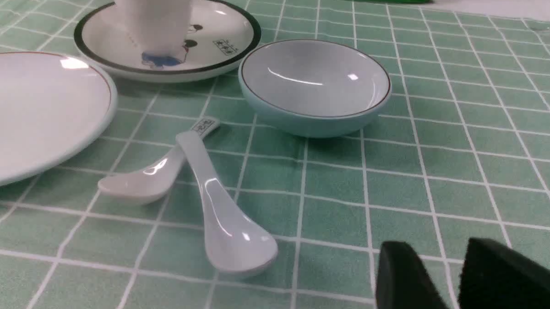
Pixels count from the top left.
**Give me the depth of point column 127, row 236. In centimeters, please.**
26.9 centimeters.

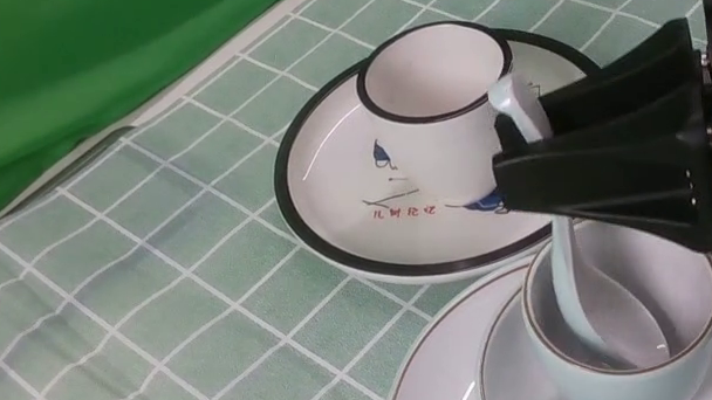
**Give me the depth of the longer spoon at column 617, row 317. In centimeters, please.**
39.4 centimeters.

